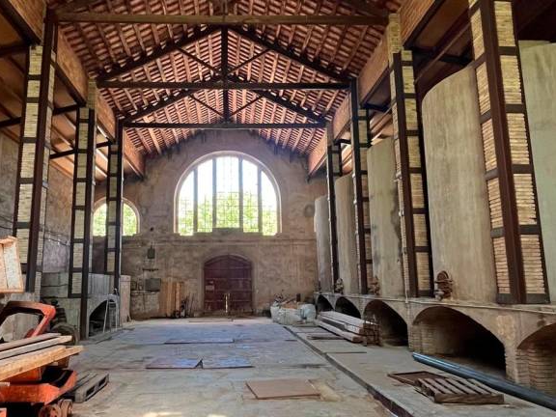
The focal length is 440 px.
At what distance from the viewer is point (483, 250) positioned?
791 cm

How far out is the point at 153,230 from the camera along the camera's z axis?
78.7 feet

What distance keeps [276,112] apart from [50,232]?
1219cm

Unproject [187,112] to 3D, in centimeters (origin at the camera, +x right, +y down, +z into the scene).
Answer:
(-462, -490, 2220)

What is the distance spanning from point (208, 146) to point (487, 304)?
1996 cm

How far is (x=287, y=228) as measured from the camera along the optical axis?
24.9 meters

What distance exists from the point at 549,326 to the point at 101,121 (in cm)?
1549

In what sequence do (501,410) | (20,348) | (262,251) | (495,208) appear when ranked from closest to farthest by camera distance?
(20,348), (501,410), (495,208), (262,251)

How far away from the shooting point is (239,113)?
77.0 ft

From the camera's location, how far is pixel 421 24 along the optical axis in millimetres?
11248

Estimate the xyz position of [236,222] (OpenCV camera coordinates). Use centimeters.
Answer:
(-236, 79, 2495)

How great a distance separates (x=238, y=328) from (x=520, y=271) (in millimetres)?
11177

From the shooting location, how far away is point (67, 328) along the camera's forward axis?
10.9 m

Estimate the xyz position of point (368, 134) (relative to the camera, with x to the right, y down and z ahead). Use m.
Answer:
(3.14, -2.59, 15.77)

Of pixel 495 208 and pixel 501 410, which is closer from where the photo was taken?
pixel 501 410

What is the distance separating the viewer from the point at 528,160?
24.5 ft

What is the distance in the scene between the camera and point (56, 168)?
810 inches

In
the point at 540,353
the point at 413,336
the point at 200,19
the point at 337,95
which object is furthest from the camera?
the point at 337,95

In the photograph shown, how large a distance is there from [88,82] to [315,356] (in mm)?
11900

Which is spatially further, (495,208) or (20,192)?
(20,192)

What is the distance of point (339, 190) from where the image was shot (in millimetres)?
16925

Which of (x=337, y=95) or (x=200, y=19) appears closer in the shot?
(x=200, y=19)

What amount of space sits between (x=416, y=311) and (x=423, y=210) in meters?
2.59
